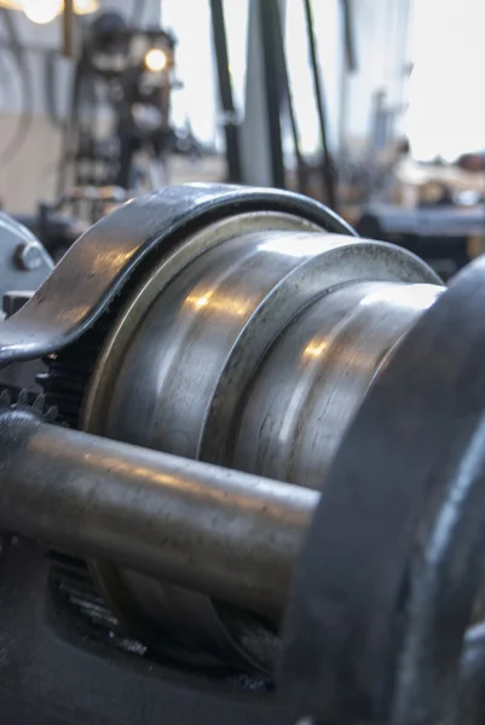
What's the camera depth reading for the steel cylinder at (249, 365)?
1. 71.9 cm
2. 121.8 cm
1
